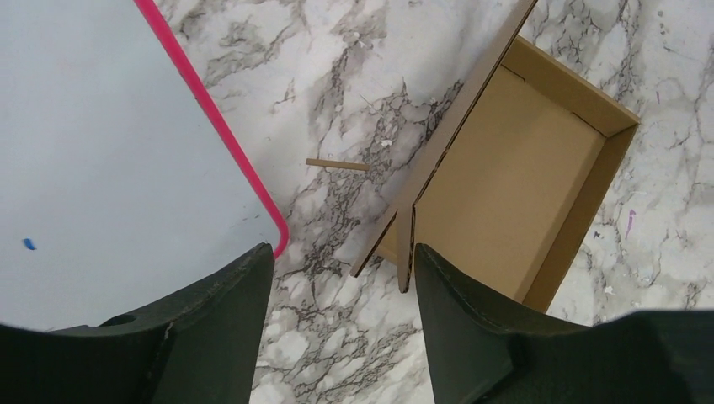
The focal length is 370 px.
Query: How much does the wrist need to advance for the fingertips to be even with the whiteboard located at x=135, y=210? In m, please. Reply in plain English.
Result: The approach depth from the fingertips to the whiteboard located at x=135, y=210 is about 0.035 metres.
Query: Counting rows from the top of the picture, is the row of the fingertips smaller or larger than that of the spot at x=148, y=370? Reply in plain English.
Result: The row number is smaller for the fingertips.
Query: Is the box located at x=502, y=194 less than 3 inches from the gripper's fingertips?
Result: no
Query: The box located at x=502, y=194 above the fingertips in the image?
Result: Yes.
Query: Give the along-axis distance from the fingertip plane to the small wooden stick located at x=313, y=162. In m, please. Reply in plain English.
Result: The approach depth from the fingertips to the small wooden stick located at x=313, y=162 is about 0.128 metres.
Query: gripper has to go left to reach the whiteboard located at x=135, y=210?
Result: yes
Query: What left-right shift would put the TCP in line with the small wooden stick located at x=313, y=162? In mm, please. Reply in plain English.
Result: Compared with the fingertips, the small wooden stick located at x=313, y=162 sits off to the side by 28 millimetres left.
